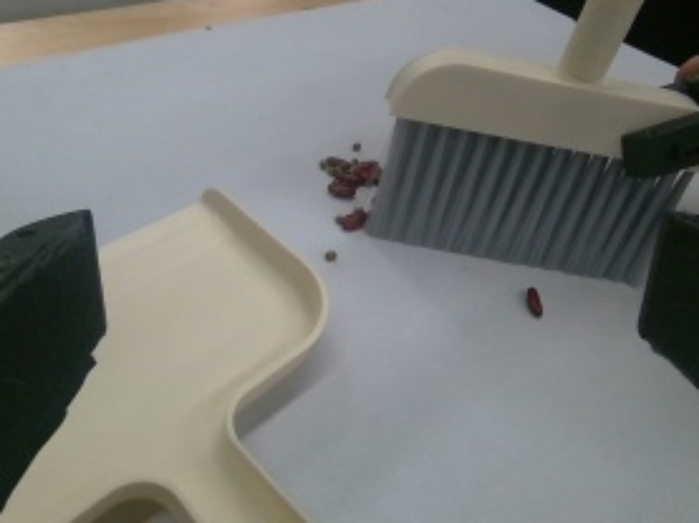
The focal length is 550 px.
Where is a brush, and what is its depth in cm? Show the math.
Position in the image: (508, 188)
Edge pixels: (417, 60), (693, 106)
Size in pixels = √((693 - 417)² + (106 - 60)²) = 280 px
Real size ≈ 12.5 cm
Distance = focal length × real size / size in pixels = 550 × 12.5 / 280 = 24.6 cm
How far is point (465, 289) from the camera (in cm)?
26.6
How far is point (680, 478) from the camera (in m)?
0.210
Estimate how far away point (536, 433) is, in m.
0.214
